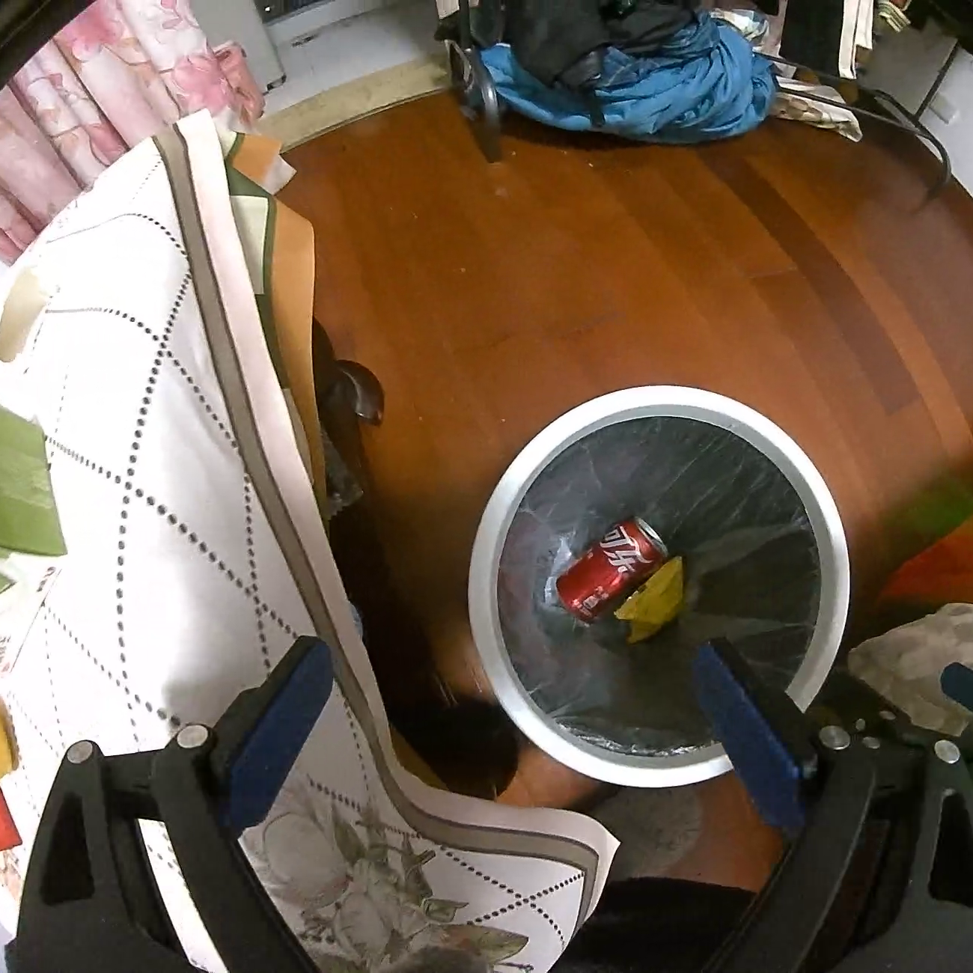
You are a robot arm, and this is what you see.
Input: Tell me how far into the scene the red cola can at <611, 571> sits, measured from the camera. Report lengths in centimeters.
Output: Around 43.4 centimeters.
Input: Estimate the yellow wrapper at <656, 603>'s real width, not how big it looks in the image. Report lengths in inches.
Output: I'd say 3.1 inches.
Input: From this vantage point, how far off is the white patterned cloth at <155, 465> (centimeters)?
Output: I'd estimate 11.6 centimeters.
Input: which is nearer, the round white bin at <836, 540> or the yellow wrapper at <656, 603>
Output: the round white bin
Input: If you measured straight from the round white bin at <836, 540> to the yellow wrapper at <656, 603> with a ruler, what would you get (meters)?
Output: I'd say 0.209 meters.
